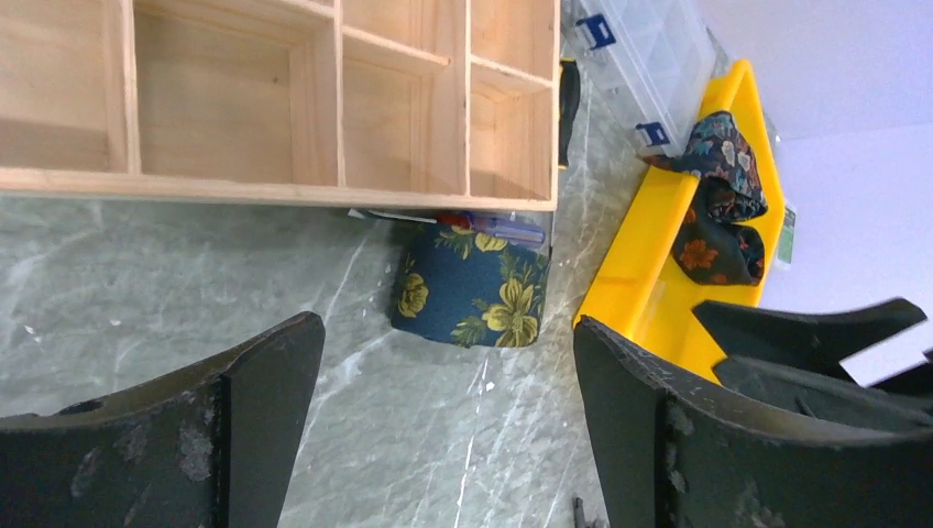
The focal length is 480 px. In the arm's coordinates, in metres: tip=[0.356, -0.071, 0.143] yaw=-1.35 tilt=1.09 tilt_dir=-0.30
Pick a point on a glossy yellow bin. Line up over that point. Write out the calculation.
Glossy yellow bin: pixel (643, 297)
Where the gripper would land: (279, 297)
Offset right in the picture ≈ 0.267 m
Offset up in the picture ≈ -0.008 m
Picture right, in the arm's axes = (cos(yaw), sin(yaw)) = (cos(-1.35), sin(-1.35)) = (0.219, -0.976)
Picture up, in the arm's axes = (-sin(yaw), cos(yaw)) = (0.976, 0.219)
Move = offset right * picture right + offset up * picture up = 0.267 * (0.219, -0.976) + (-0.008) * (0.976, 0.219) = (0.051, -0.262) m
New position = tip + move = (0.356, -0.071) + (0.051, -0.262) = (0.407, -0.333) m
Length of the move = sqrt(0.051^2 + (-0.262)^2) = 0.267 m
Already lined up (within 0.02 m)? 0.267 >= 0.02, so no
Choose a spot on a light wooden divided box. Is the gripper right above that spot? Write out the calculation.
Light wooden divided box: pixel (273, 101)
Where the gripper would land: (279, 297)
Offset right in the picture ≈ -0.007 m
Offset up in the picture ≈ 0.098 m
Picture right, in the arm's axes = (cos(yaw), sin(yaw)) = (cos(-1.35), sin(-1.35)) = (0.219, -0.976)
Picture up, in the arm's axes = (-sin(yaw), cos(yaw)) = (0.976, 0.219)
Move = offset right * picture right + offset up * picture up = -0.007 * (0.219, -0.976) + 0.098 * (0.976, 0.219) = (0.094, 0.028) m
New position = tip + move = (0.356, -0.071) + (0.094, 0.028) = (0.450, -0.043) m
Length of the move = sqrt(0.094^2 + 0.028^2) = 0.098 m
Lined up (within 0.02 m)? 0.098 >= 0.02, so no
